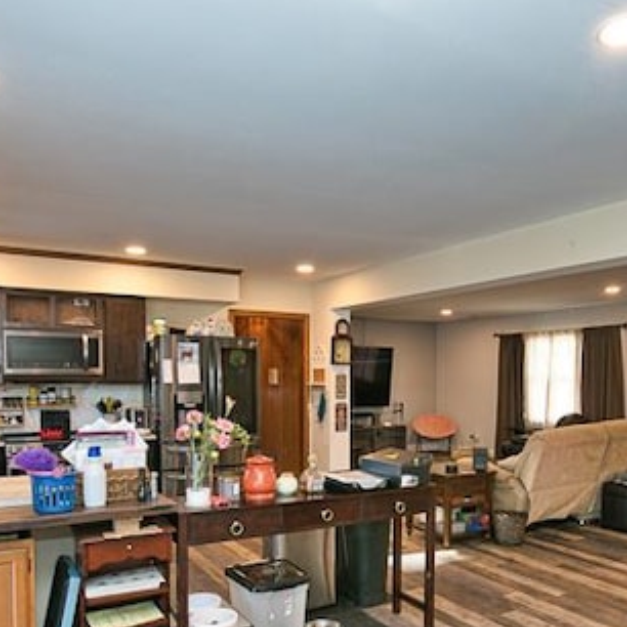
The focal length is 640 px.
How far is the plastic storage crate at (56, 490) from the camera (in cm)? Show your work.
Endpoints: (30, 493), (77, 493)
True span ~ 18.6 cm
Span in the image = 77 - 30 = 47 px
Distance = focal length * true span / span in the image = 640 * 18.6 / 47 = 253.3 cm
